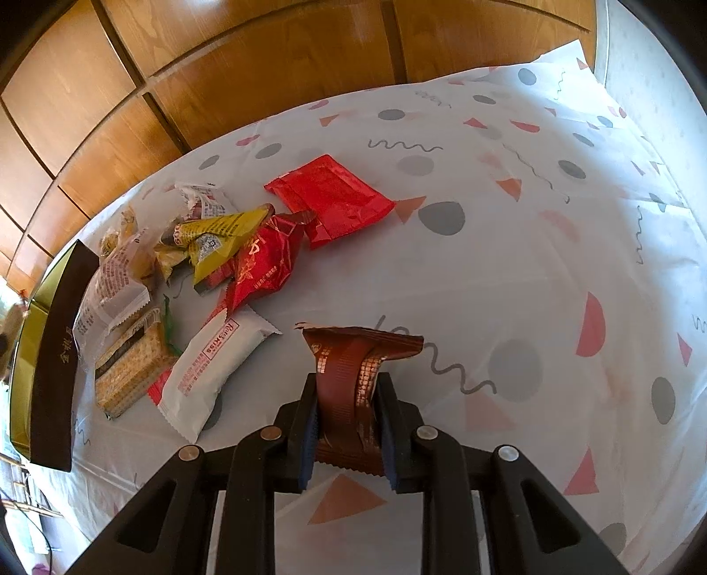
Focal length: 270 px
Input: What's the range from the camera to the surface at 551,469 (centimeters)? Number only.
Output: 8.0
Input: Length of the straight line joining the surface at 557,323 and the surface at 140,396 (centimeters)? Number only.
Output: 26.2
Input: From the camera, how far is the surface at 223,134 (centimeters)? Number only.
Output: 35.2
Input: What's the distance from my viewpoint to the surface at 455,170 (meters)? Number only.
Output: 0.176
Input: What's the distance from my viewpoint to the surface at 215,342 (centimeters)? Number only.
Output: 13.2
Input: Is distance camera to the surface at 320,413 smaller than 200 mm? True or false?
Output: True.
